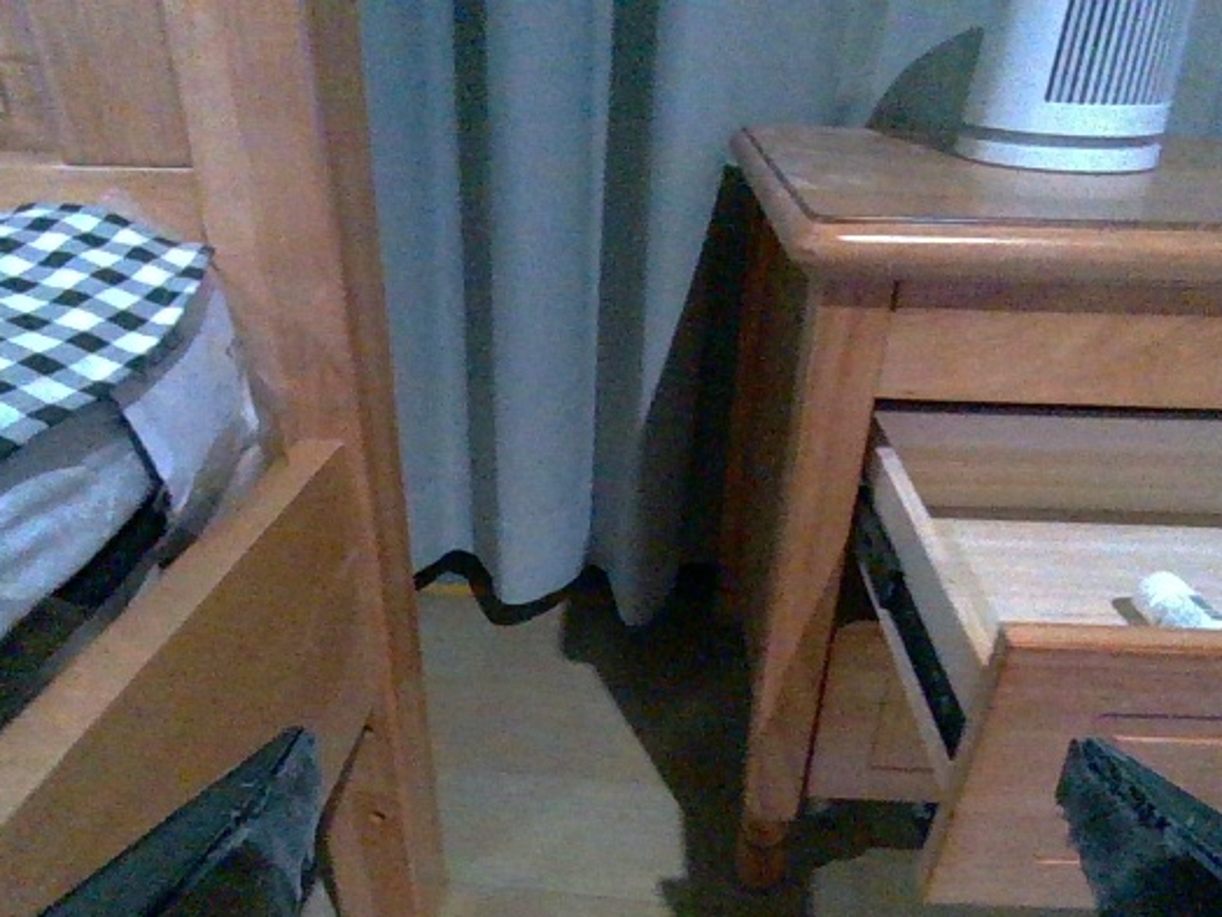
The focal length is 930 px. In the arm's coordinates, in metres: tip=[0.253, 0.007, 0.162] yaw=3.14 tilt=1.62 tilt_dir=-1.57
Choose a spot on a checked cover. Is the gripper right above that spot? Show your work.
Checked cover: at (22, 327)
Where the gripper would land: below the image
Offset right in the image ≈ -0.199 m
Offset up in the image ≈ 0.226 m
Image right, in the arm's axes = (cos(yaw), sin(yaw)) = (cos(3.14), sin(3.14)) = (-1.000, 0.002)
Image up, in the arm's axes = (-sin(yaw), cos(yaw)) = (-0.002, -1.000)
Move = offset right × image right + offset up × image up = -0.199 × (-1.000, 0.002) + 0.226 × (-0.002, -1.000) = (0.199, -0.226) m
Goal = tip + move = (0.253, 0.007) + (0.199, -0.226) = (0.452, -0.219) m
Distance to move = √(0.199² + (-0.226)²) = 0.301 m
Lined up (within 0.02 m)? 0.301 ≥ 0.02, so no
